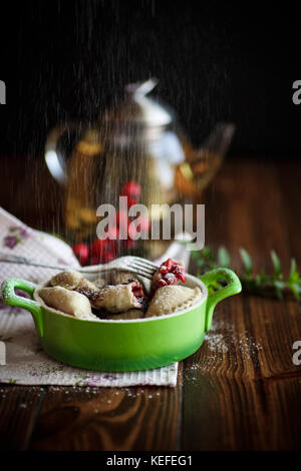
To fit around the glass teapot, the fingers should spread 20.0 centimetres.
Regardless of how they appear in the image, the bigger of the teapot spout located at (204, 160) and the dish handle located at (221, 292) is the teapot spout.
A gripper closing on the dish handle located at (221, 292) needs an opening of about 3.2 centimetres.
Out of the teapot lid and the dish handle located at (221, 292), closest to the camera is the dish handle.
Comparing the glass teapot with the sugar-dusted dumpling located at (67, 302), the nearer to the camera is the sugar-dusted dumpling.
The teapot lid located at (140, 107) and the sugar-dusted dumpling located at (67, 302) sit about 36.8 centimetres from each other.
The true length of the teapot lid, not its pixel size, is 7.2 centimetres.
